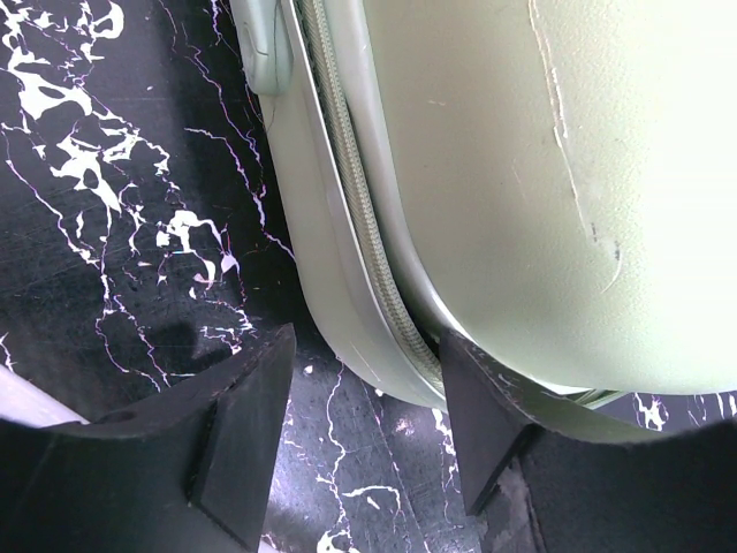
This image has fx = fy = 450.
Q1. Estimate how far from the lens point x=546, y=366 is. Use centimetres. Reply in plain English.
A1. It's 14.1 centimeters away.

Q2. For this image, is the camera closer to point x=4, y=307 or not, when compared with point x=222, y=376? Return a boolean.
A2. False

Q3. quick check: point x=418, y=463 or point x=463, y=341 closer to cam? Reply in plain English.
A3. That's point x=463, y=341.

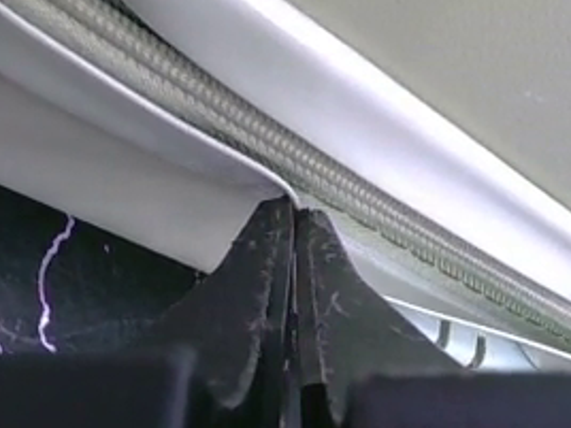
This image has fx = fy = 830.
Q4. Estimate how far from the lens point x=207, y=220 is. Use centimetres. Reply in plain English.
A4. It's 16.8 centimeters away.

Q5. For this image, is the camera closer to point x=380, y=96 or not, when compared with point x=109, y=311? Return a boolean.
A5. True

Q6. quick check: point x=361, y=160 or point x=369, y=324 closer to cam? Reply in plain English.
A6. That's point x=369, y=324.

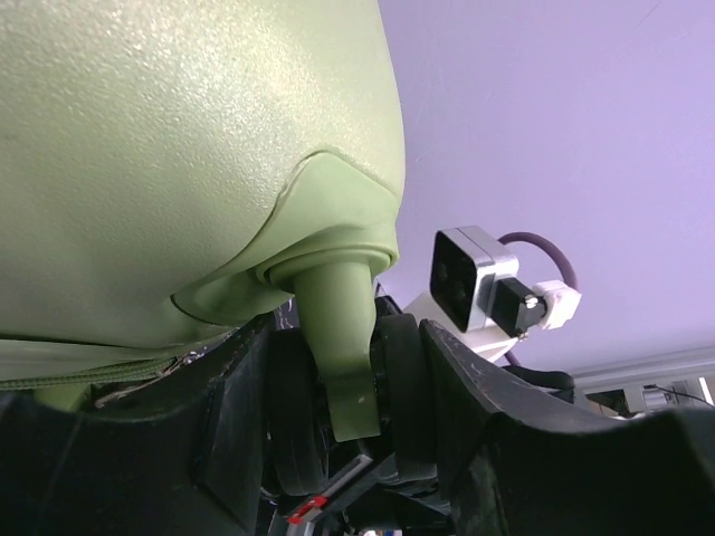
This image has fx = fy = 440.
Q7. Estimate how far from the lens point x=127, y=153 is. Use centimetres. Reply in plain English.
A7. It's 8.2 centimeters away.

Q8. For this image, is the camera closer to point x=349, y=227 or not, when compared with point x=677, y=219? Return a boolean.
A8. True

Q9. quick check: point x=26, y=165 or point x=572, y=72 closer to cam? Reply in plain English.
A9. That's point x=26, y=165.

